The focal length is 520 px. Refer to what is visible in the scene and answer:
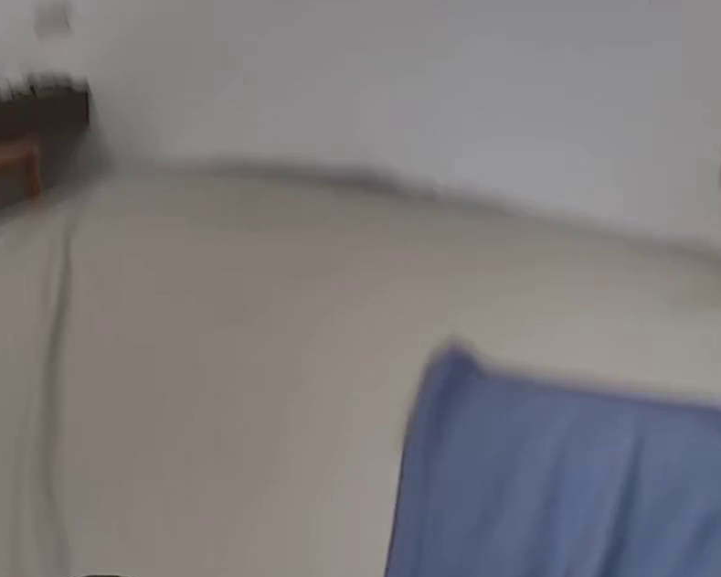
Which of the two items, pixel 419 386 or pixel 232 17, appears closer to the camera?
pixel 419 386

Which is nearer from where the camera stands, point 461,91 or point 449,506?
point 449,506

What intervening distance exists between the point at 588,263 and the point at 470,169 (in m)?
0.483

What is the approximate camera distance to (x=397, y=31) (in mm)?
1265

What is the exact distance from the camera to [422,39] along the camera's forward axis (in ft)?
4.131

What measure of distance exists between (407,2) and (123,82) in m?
0.905

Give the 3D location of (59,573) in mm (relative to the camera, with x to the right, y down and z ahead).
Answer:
(-209, 184, 279)

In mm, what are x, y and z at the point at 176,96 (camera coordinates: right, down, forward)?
(-562, -584, 1466)

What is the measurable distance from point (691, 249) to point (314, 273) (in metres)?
1.085

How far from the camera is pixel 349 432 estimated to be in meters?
0.451

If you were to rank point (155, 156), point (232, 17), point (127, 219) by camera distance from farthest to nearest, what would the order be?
point (155, 156) → point (232, 17) → point (127, 219)

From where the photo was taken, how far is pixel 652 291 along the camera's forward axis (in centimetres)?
87.1

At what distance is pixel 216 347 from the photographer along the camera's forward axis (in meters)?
0.571

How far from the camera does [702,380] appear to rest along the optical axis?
0.575 meters

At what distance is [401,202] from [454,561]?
102.5cm

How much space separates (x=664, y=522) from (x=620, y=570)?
7.6 centimetres

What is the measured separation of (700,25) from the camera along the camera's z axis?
105.7cm

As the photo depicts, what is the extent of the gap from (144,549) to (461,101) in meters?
1.256

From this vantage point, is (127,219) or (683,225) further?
(683,225)

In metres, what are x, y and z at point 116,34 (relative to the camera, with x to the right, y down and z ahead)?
(-0.784, -0.810, 1.432)

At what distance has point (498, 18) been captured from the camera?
3.916ft

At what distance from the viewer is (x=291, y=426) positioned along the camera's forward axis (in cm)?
45.4

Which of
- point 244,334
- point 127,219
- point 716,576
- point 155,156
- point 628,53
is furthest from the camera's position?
point 155,156
